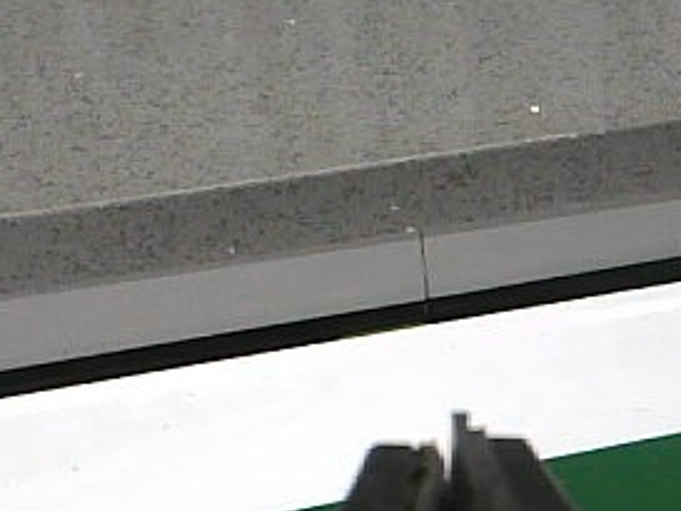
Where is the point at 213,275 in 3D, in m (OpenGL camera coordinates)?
(-0.060, -0.009, -0.590)

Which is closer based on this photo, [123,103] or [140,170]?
[140,170]

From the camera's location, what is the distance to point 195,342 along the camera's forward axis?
2.015ft

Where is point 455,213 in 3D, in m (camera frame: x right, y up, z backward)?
(0.055, 0.020, -0.581)

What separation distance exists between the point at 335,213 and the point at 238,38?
0.17 metres

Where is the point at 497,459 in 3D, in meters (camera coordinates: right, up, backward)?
(0.014, -0.019, -0.111)

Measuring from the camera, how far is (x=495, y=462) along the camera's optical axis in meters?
0.11

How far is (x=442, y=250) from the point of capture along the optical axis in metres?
0.60

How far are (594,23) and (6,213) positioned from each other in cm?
32.5

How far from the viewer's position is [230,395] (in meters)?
0.58

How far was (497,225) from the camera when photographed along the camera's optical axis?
59.0cm

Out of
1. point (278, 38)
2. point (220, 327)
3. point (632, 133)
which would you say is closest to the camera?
point (632, 133)

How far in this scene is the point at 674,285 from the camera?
61.3cm

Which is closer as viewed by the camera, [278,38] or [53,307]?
[53,307]

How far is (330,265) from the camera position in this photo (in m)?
0.59

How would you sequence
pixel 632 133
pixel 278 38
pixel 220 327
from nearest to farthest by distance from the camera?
pixel 632 133 < pixel 220 327 < pixel 278 38

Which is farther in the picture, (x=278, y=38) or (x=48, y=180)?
(x=278, y=38)

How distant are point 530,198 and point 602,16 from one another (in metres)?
0.15

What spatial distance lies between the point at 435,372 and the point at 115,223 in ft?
0.53

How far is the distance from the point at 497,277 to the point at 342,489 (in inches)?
5.83

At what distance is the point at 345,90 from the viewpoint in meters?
0.63

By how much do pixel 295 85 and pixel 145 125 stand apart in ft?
0.26

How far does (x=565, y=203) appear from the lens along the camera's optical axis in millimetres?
584
